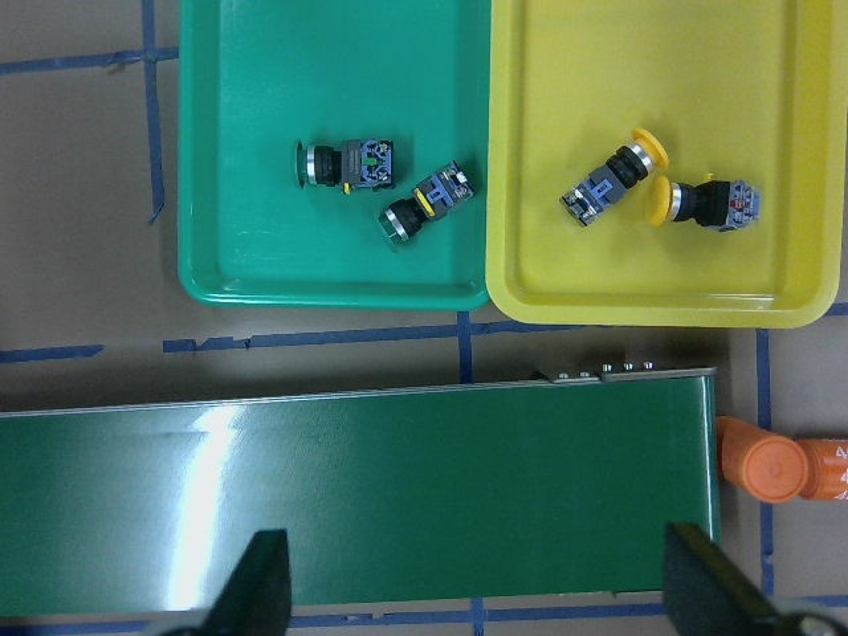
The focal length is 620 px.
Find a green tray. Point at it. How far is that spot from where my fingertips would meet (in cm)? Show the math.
Where the fingertips would meet: at (472, 539), depth ≈ 16.0 cm
Green tray: at (278, 73), depth ≈ 49.5 cm
Ahead = object depth − fingertip depth = 49.5 − 16.0 = 33.5 cm
Right of the fingertips ≈ -13.1 cm
Down from the fingertips ≈ -25.4 cm
Total distance = √(ahead² + right² + down²) = √(33.5² + (-13.1)² + (-25.4)²) = 44.0 cm
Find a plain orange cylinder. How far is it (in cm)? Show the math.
Pixel: (826, 453)
Edge pixels: (822, 440), (822, 500)
Size in the image = 500 − 440 = 60 px
True size ≈ 4.5 cm
Depth = focal length × true size ÷ size in the image = 620 × 4.5 ÷ 60 = 46.5 cm
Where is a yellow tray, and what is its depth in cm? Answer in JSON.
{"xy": [737, 82], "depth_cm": 48.1}
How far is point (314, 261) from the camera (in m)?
0.501
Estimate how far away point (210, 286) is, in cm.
48.9
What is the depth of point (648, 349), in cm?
49.5
